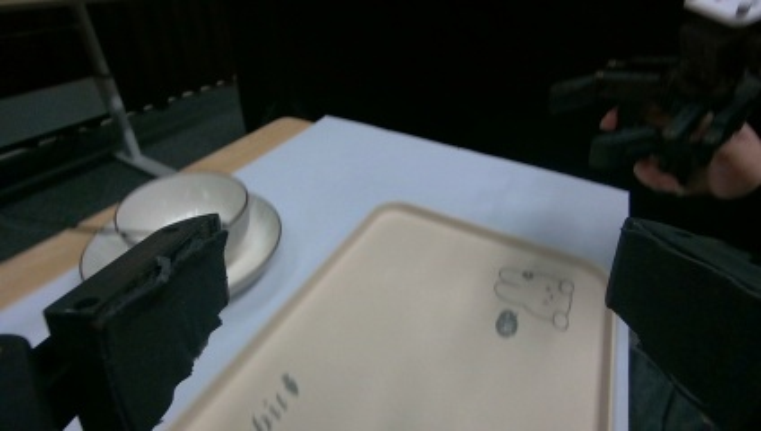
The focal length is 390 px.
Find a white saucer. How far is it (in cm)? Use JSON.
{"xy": [106, 246], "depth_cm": 38.0}
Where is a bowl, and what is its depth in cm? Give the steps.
Location: (183, 194)
Edge pixels: (125, 199), (249, 222)
Apparent size = √((249 - 125)² + (222 - 199)²) = 126 px
Physical size ≈ 11.8 cm
Distance from the camera = focal length · physical size / apparent size = 390 · 11.8 / 126 = 36.5 cm
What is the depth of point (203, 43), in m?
2.372
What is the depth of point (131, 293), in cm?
6.1
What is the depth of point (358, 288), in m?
0.376
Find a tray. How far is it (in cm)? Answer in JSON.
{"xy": [446, 331], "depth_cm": 34.0}
